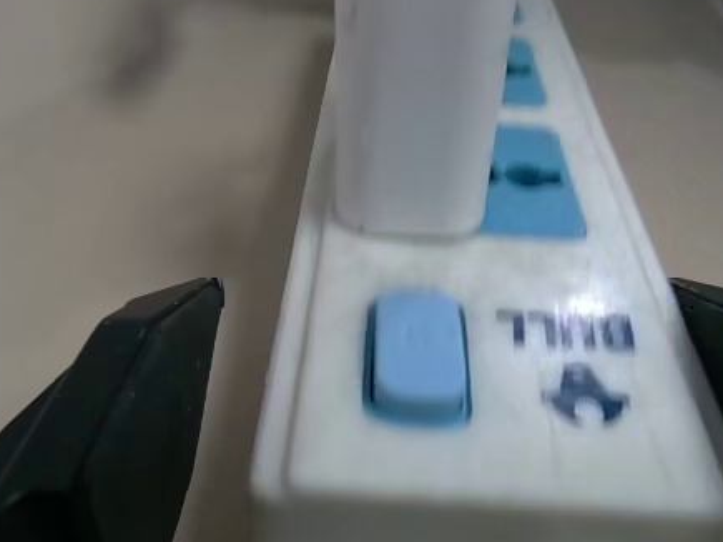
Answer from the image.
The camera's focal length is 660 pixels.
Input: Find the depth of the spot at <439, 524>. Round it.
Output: The camera is 0.08 metres from the spot at <439, 524>.
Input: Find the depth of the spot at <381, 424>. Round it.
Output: The camera is 0.08 metres from the spot at <381, 424>.
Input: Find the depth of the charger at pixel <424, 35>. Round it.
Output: The camera is 0.08 metres from the charger at pixel <424, 35>.
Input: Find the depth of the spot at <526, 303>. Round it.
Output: The camera is 0.09 metres from the spot at <526, 303>.
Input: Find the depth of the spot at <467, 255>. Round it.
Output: The camera is 0.10 metres from the spot at <467, 255>.
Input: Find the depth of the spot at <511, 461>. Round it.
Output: The camera is 0.08 metres from the spot at <511, 461>.
